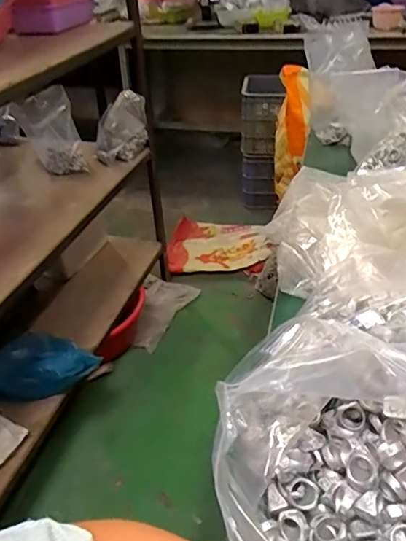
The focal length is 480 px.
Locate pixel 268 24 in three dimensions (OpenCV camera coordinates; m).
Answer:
(0.292, -1.095, 2.148)

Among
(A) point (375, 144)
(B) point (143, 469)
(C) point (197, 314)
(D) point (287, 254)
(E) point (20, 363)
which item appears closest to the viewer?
(D) point (287, 254)

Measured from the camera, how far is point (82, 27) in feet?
4.40

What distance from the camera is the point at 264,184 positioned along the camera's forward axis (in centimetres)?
232.8

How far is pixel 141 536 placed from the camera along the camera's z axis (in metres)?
0.32

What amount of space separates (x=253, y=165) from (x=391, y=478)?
6.441 ft

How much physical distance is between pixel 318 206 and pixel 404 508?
24.88 inches

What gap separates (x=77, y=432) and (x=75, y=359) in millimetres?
315

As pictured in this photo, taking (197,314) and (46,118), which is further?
(197,314)

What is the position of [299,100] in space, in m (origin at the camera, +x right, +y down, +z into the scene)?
(0.297, -0.521, 1.482)

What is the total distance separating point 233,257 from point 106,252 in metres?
0.52

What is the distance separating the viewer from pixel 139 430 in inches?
57.83

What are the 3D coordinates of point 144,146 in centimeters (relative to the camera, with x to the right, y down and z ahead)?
(-17.9, -37.9, 147.8)

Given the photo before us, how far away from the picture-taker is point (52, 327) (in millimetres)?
1558

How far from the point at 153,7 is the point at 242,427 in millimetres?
2321

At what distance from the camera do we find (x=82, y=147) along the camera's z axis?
144.3cm

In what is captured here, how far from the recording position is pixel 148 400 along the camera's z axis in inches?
60.42

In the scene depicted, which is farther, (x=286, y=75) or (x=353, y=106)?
(x=286, y=75)

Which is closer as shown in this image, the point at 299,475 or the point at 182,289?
the point at 299,475

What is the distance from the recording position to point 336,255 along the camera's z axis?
70.5cm

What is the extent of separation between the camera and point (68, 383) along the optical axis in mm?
1216

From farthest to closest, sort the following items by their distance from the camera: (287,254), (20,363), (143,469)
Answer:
(143,469)
(20,363)
(287,254)

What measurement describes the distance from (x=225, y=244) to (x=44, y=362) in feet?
3.33
